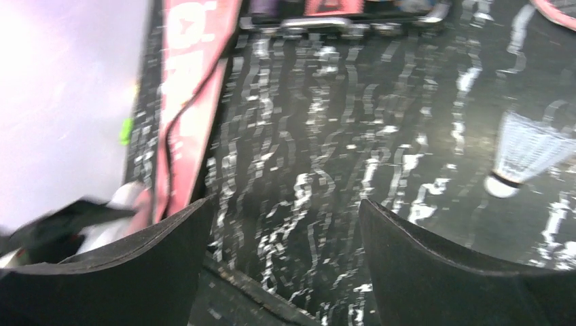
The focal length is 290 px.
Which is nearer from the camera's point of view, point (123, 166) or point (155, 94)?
point (155, 94)

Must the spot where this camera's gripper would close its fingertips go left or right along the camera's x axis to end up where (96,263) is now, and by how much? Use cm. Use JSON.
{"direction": "left", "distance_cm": 4.3}

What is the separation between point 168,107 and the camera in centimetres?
62.1

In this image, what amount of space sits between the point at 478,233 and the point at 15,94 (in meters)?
0.855

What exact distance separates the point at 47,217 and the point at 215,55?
0.372m

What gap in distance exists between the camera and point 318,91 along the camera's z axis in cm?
43.7

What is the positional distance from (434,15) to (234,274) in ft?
1.623

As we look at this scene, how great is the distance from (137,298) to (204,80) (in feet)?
1.792

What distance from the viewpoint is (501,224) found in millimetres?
304

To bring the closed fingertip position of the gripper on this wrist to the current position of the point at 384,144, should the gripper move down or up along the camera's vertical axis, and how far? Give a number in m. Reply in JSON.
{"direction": "up", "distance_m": 0.048}

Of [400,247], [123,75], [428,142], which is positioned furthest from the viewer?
[123,75]

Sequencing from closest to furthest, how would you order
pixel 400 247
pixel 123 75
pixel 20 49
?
pixel 400 247
pixel 20 49
pixel 123 75

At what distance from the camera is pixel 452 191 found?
0.332 metres

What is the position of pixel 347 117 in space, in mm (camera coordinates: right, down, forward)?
(82, -67, 409)

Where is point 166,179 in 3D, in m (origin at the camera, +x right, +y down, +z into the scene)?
(-0.259, 0.029, 0.619)

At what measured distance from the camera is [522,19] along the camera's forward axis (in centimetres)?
30.0

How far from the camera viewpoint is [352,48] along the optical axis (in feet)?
1.333

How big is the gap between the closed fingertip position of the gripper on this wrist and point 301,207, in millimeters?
302

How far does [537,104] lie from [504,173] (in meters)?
0.074

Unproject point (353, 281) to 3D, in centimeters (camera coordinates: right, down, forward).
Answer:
(8.8, 15.6, 39.6)

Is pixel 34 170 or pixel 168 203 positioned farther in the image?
pixel 34 170

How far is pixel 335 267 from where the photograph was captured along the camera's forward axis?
16.20 inches

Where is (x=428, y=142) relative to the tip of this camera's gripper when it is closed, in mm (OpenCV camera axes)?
(168, -48, 199)

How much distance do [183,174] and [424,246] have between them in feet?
1.865

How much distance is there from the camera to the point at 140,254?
0.256 feet

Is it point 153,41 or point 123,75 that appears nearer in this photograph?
point 153,41

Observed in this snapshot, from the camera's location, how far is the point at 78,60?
0.675 meters
